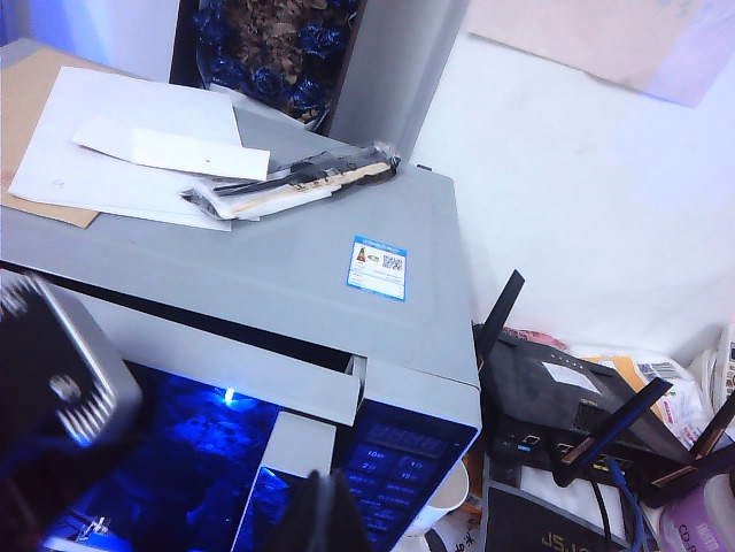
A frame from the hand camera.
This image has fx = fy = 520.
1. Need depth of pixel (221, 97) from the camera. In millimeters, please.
around 522 mm
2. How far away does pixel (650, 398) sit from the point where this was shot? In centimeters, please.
around 47.3 cm
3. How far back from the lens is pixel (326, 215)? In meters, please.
around 0.427 m
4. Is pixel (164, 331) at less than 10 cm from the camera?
no
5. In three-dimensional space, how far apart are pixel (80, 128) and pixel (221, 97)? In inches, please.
around 6.0 in
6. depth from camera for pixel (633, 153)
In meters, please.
around 0.651 m
